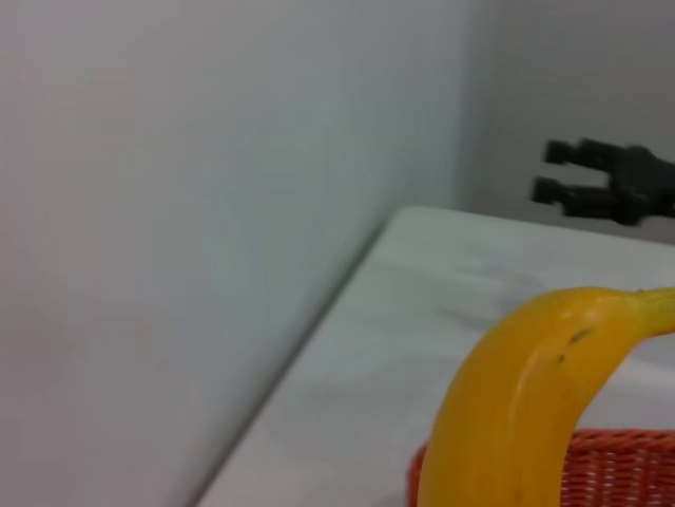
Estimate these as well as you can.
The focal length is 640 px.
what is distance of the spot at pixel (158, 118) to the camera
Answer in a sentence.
Looking through the camera, the spot at pixel (158, 118) is about 47.8 centimeters away.
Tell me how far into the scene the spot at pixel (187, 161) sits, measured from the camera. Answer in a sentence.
The depth of the spot at pixel (187, 161) is 52.2 centimeters.
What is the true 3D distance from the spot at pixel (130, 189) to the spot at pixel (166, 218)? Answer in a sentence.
As the crow flies, the spot at pixel (130, 189) to the spot at pixel (166, 218) is 5.2 centimeters.
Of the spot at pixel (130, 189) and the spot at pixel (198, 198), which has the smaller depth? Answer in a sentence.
Comparing the spot at pixel (130, 189) with the spot at pixel (198, 198), the nearer to the camera is the spot at pixel (130, 189).
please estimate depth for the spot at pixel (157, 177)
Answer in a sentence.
The camera depth at the spot at pixel (157, 177) is 49.3 centimeters.
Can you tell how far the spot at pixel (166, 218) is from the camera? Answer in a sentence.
The z-distance from the camera to the spot at pixel (166, 218) is 51.5 centimeters.
